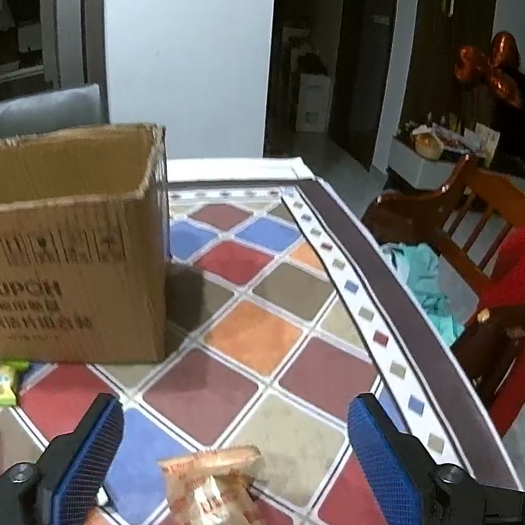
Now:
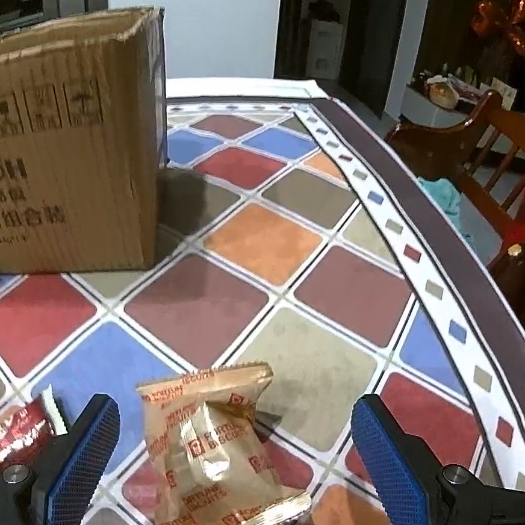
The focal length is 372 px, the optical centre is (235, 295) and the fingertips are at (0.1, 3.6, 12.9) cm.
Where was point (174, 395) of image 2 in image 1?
[187, 467]
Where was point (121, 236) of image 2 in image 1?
[139, 339]
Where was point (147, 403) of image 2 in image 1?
[167, 473]
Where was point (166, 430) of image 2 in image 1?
[184, 494]
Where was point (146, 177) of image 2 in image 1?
[157, 289]
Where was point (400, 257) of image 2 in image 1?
[370, 343]
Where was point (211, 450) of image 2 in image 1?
[217, 507]
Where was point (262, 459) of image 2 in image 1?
[254, 513]
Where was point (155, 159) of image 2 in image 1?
[162, 269]
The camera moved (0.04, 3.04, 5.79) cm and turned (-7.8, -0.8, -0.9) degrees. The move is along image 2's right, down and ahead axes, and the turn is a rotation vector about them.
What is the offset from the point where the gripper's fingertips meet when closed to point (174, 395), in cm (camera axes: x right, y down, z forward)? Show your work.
Match in image 1: (187, 467)
Lens distortion: too large to triangulate
Depth by eye: about 15.6 cm
Right of the camera = (x - centre x) * depth / focal length = (174 - 235) * 15.6 / 372 = -2.6 cm
Down from the camera = (y - centre y) * depth / focal length = (395 - 295) * 15.6 / 372 = 4.2 cm
Offset = (right, down, depth) - fingertips = (-2.6, 4.2, 15.6) - (0.1, 3.6, 12.9) = (-2.7, 0.6, 2.7) cm
Between the fingers? no
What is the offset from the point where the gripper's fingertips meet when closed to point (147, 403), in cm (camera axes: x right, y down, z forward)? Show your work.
Match in image 1: (167, 473)
Lens distortion: too large to triangulate
Depth by eye: about 16.5 cm
Right of the camera: about -4.1 cm
Down from the camera: about 5.0 cm
Offset = (right, down, depth) - fingertips = (-4.1, 5.0, 16.5) - (0.1, 3.6, 12.9) = (-4.2, 1.4, 3.6) cm
Between the fingers? no
